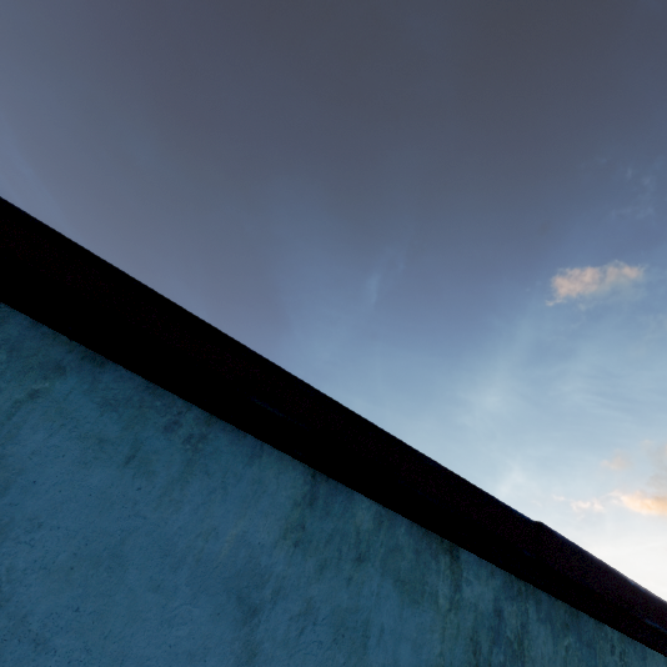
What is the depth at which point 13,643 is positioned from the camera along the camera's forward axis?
3.35ft

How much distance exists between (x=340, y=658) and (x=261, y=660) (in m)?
0.29

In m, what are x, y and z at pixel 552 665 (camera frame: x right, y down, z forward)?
(1.02, 1.54, 1.79)

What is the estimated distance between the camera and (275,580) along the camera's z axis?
136 centimetres

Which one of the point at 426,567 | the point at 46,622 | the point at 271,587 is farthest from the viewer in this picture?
the point at 426,567

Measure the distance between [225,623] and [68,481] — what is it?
638mm

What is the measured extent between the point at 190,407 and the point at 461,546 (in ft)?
4.36

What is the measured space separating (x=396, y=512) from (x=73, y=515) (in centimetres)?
115

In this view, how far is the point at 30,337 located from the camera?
50.7 inches

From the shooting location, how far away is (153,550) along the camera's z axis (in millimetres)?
1229

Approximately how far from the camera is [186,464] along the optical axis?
137 centimetres

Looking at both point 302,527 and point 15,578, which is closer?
point 15,578

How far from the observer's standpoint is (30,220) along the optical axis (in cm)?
134

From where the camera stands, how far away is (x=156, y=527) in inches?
49.4

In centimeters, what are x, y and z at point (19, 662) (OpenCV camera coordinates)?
(-76, 80, 101)

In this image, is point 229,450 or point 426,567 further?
point 426,567

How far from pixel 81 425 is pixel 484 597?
1764 mm

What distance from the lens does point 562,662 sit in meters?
1.82

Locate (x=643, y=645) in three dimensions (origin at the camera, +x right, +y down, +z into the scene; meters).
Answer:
(1.75, 1.76, 2.15)

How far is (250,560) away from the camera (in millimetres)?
1346

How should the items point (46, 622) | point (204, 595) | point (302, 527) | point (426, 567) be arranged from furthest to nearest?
point (426, 567), point (302, 527), point (204, 595), point (46, 622)

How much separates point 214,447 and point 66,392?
1.58 ft

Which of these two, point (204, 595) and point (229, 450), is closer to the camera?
point (204, 595)
